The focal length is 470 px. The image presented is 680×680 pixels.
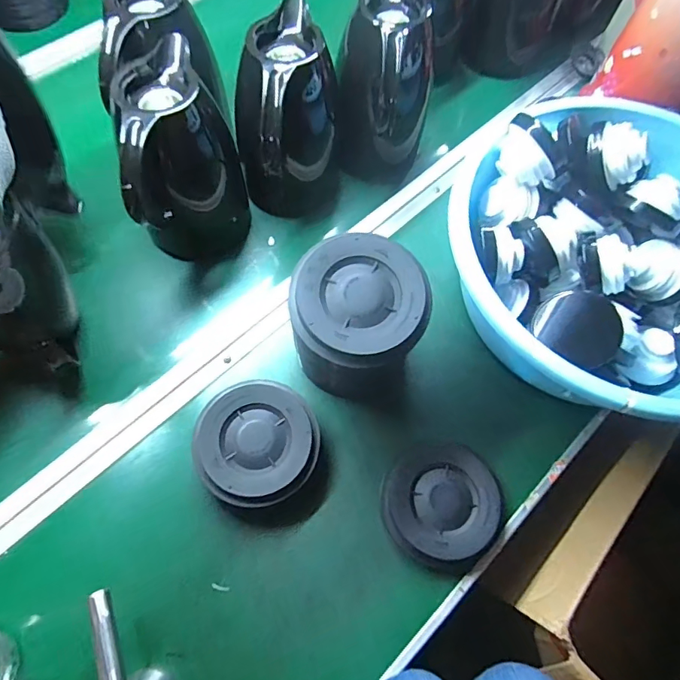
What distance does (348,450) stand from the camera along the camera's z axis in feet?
1.646

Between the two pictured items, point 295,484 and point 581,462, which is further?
point 581,462

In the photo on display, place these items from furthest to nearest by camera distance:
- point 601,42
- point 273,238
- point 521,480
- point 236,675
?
point 601,42, point 273,238, point 521,480, point 236,675

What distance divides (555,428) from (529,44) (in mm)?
570

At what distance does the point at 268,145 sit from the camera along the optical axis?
0.471 meters

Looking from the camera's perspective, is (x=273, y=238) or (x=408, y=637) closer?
(x=408, y=637)

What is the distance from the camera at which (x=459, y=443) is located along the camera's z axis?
503 millimetres

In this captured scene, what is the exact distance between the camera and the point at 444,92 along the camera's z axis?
2.577ft

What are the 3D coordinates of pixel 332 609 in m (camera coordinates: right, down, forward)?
(-0.007, 0.251, 0.440)

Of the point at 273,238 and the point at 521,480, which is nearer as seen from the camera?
the point at 521,480

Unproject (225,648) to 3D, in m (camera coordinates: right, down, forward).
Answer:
(-0.104, 0.280, 0.429)

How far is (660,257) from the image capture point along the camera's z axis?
50.5 cm

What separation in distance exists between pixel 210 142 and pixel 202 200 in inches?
2.55

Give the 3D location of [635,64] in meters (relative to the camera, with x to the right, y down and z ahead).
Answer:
(0.367, -0.342, 0.586)

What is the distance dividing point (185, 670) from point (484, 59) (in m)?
0.881

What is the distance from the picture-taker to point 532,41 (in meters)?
0.702

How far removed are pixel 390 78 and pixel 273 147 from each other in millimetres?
143

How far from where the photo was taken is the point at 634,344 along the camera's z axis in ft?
1.630

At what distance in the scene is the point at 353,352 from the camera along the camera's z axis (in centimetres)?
38.5

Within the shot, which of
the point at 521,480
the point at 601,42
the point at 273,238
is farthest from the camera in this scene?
the point at 601,42

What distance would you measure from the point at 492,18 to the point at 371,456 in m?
0.651

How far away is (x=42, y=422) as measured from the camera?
0.497 metres

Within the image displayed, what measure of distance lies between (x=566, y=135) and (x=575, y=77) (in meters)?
0.290
